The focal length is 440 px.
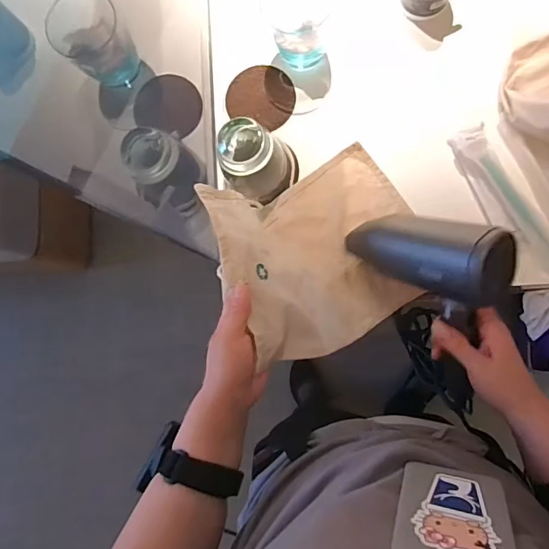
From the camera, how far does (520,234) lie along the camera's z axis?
52.9 centimetres

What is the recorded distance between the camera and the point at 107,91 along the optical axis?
630 millimetres

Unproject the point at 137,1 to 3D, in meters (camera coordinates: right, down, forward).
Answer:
(-0.198, -0.395, 0.655)

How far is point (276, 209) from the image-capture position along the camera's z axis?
578mm

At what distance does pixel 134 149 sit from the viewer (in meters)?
0.532

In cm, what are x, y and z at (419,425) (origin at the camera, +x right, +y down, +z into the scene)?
(14.3, 14.9, 42.7)

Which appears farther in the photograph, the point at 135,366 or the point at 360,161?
the point at 135,366

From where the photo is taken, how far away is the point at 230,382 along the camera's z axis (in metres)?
0.420

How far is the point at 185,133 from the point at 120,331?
1.006 metres

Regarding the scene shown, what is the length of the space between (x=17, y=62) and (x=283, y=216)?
447 mm

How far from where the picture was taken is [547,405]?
1.302ft

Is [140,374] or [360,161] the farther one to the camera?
[140,374]

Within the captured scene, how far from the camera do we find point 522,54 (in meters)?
0.563

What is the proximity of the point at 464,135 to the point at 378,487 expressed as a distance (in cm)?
45.1

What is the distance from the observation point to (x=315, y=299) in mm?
539

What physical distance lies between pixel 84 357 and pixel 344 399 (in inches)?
33.53

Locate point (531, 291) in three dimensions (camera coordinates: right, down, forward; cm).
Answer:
(65.6, 4.3, 109.6)

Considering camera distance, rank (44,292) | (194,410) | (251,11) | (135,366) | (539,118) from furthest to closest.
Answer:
(135,366)
(44,292)
(251,11)
(539,118)
(194,410)

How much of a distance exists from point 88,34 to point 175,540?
1.925ft

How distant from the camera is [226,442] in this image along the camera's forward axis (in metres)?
0.412

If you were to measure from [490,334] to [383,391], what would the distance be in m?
0.821

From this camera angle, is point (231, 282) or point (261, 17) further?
point (261, 17)

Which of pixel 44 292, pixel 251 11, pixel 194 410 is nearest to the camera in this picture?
pixel 194 410
